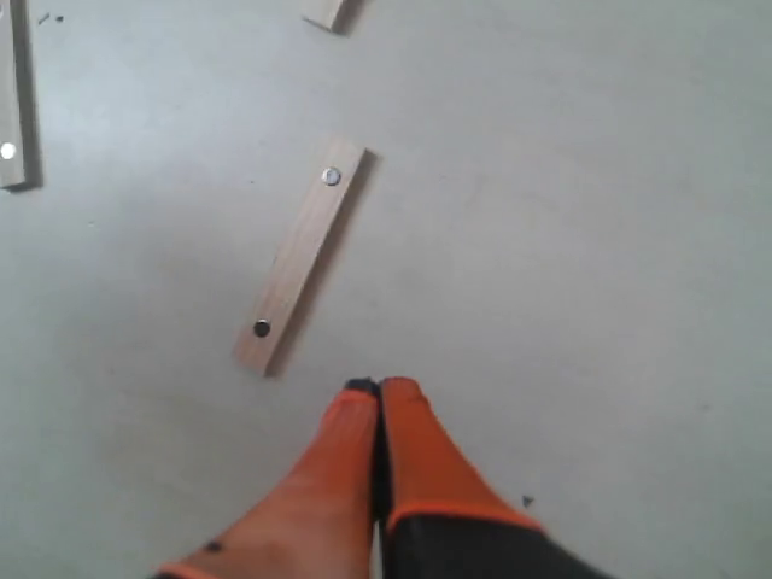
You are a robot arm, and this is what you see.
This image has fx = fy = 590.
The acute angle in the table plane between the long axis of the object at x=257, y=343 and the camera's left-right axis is 65°.
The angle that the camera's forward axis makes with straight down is 13°.
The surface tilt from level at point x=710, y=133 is 0°.
